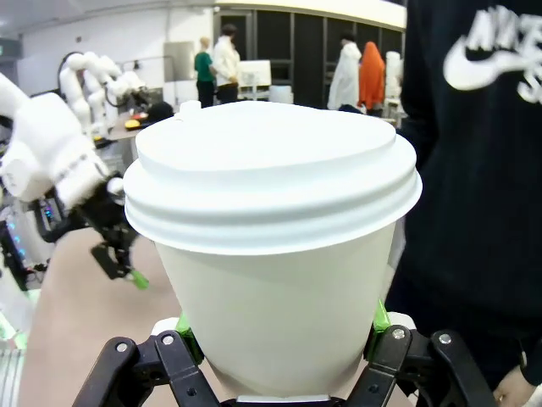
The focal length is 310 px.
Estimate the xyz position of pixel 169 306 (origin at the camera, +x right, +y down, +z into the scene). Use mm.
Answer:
(-189, 178, 541)

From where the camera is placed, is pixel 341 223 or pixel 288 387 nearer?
pixel 341 223

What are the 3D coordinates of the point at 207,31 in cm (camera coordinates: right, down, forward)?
(-115.7, -327.8, 494.7)

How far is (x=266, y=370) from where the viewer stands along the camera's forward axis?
9.1 cm

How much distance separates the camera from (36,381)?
1.146ft

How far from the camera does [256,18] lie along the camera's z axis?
504.9cm

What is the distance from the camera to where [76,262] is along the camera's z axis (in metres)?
0.644

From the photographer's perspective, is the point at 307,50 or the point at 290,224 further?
the point at 307,50

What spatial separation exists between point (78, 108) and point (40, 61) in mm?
4277

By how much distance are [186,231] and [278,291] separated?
0.99 inches

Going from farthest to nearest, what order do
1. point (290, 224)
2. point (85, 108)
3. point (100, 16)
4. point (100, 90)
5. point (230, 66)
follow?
1. point (100, 16)
2. point (230, 66)
3. point (100, 90)
4. point (85, 108)
5. point (290, 224)

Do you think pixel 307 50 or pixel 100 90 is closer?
pixel 100 90

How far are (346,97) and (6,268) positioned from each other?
129.13 inches

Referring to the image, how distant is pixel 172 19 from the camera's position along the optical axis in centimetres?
462.2

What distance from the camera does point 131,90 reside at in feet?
6.092

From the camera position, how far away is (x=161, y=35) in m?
4.684

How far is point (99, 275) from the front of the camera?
23.94 inches

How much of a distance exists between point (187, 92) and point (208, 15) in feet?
5.000

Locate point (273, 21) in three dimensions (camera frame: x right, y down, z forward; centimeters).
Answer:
(5.4, -362.1, 517.7)

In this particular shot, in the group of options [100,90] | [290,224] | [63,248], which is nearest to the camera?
[290,224]

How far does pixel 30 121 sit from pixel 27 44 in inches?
237.26

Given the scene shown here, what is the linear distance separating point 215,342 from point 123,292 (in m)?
0.569

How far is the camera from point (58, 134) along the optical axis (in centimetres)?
36.1
